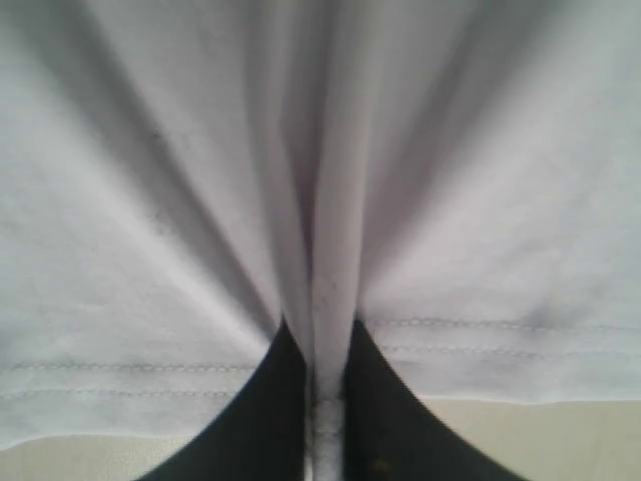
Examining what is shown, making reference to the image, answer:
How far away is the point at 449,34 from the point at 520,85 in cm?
1.9

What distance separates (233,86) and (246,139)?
0.011m

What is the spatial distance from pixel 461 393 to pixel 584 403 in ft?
0.107

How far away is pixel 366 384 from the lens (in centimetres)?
8.6

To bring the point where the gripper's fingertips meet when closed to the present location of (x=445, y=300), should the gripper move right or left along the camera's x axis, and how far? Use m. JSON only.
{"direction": "right", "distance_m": 0.031}

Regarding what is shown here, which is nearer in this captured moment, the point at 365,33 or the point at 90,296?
the point at 365,33

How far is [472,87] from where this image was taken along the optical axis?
0.341 ft

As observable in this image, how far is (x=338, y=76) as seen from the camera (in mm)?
99

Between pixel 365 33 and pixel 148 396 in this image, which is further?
pixel 148 396

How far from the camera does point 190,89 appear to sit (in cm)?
10.0

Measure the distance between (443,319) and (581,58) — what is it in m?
0.068

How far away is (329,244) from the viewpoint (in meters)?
0.112

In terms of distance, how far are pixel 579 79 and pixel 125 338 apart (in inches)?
4.77

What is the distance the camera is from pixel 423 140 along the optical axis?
10.8 cm

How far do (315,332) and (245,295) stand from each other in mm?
21

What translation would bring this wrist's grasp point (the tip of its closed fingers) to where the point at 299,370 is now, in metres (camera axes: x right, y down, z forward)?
(-0.005, -0.006, -0.029)

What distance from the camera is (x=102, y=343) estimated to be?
12.6cm

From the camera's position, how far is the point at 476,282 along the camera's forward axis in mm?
125

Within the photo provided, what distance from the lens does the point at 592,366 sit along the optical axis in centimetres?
13.2

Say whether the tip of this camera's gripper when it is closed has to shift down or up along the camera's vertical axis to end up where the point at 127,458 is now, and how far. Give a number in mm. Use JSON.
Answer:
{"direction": "down", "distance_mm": 31}

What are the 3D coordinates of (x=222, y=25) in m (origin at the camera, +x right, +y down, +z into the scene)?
(-0.018, -0.037, 0.095)

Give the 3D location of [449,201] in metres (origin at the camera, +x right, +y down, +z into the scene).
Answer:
(0.030, -0.004, 0.113)

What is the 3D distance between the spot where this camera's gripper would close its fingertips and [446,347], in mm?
33

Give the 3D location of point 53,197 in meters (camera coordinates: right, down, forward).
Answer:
(-0.058, -0.005, 0.109)
